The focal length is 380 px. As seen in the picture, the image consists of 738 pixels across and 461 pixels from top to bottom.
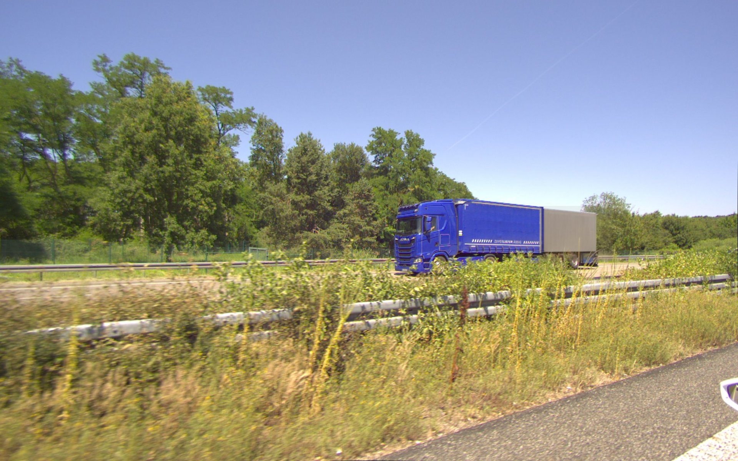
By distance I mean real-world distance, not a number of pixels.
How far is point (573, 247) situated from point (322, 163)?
112 ft

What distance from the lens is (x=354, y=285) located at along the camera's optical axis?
4368mm

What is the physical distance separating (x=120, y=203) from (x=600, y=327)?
31.1 meters

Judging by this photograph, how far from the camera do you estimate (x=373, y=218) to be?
6651cm

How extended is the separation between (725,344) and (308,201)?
4350cm

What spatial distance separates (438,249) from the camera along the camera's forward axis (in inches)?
793

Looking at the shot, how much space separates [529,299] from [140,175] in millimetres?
29063

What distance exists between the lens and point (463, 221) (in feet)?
68.8

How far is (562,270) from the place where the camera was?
5.57 m

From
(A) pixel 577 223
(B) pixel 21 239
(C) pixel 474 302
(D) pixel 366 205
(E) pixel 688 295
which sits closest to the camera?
(C) pixel 474 302

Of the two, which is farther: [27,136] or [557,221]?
[27,136]

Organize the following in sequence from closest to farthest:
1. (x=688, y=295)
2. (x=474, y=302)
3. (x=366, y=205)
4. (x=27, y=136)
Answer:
1. (x=474, y=302)
2. (x=688, y=295)
3. (x=27, y=136)
4. (x=366, y=205)

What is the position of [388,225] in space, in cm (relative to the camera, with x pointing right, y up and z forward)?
(289, 131, 6804)

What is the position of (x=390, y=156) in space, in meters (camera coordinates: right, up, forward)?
(3.50, 14.08, 72.13)

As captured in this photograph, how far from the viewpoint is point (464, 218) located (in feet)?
69.1

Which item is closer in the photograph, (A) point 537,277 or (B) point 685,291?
(A) point 537,277

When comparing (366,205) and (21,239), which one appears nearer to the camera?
(21,239)

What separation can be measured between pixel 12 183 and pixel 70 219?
12937 millimetres

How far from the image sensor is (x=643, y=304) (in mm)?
6352

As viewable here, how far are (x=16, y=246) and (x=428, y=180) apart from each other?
61.6 meters

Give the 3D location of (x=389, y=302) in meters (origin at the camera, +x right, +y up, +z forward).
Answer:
(0.20, -0.75, 4.27)

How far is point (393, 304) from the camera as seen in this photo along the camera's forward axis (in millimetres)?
4309

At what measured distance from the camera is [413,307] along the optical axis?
4451 millimetres
